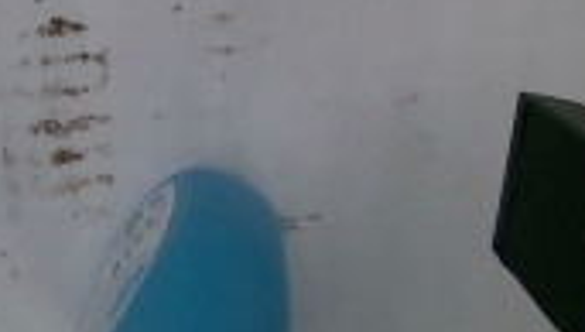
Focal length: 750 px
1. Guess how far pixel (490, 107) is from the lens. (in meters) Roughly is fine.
around 0.26 m
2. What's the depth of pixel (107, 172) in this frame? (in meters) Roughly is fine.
around 0.25 m
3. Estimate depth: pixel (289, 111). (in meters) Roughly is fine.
around 0.26 m
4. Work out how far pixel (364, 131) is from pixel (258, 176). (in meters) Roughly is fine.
around 0.04 m
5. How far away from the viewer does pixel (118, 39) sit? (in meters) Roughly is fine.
around 0.24 m
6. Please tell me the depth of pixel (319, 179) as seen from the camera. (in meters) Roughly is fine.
around 0.26 m
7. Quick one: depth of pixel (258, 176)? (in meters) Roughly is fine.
around 0.26 m
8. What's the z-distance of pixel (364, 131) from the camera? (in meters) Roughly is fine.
around 0.26 m
